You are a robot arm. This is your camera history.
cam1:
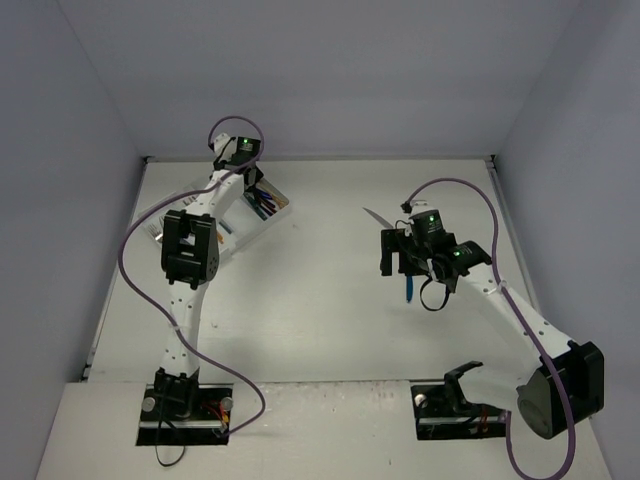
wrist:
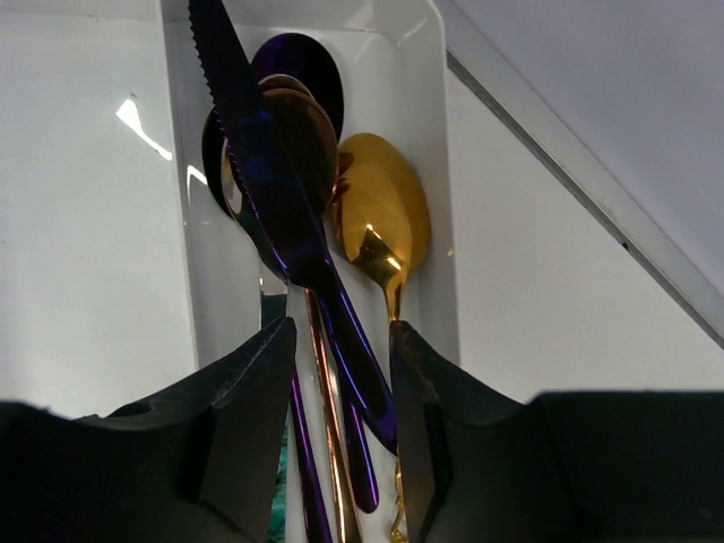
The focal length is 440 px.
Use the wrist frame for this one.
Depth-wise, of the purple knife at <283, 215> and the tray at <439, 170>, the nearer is the purple knife.
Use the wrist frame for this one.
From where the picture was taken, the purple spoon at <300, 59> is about 16.7 cm away.
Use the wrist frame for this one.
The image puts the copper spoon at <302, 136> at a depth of 16.2 cm.
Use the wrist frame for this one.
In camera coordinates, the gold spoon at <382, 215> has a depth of 18.6 cm.
